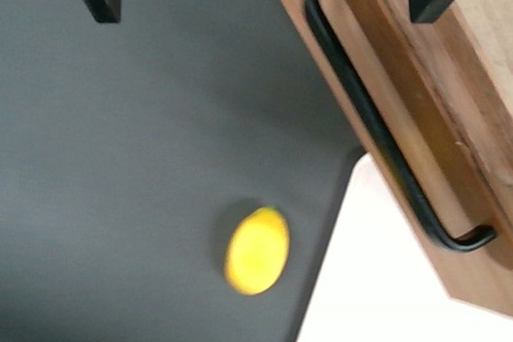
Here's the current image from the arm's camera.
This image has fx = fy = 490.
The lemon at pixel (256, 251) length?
close to 85 millimetres

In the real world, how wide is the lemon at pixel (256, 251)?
Roughly 58 millimetres.

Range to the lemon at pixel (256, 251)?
Depth: 460 millimetres.

